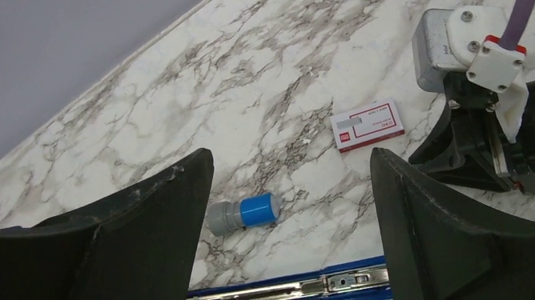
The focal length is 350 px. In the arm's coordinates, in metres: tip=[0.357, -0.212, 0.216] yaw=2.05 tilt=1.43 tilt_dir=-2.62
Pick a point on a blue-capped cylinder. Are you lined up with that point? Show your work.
Blue-capped cylinder: pixel (243, 213)
Where the gripper would land, going straight down: (366, 242)
Gap right in the image: about -0.111 m
Gap up in the image: about 0.029 m
Image right, in the arm's axes = (cos(yaw), sin(yaw)) = (cos(2.05), sin(2.05)) = (-0.461, 0.887)
Image up, in the arm's axes = (-sin(yaw), cos(yaw)) = (-0.887, -0.461)
Move = gap right * image right + gap up * image up = -0.111 * (-0.461, 0.887) + 0.029 * (-0.887, -0.461) = (0.025, -0.112) m
Target = tip + move = (0.357, -0.212) + (0.025, -0.112) = (0.382, -0.324) m
Length of the move = sqrt(0.025^2 + (-0.112)^2) = 0.115 m
Lined up (within 0.02 m)? 0.115 >= 0.02, so no
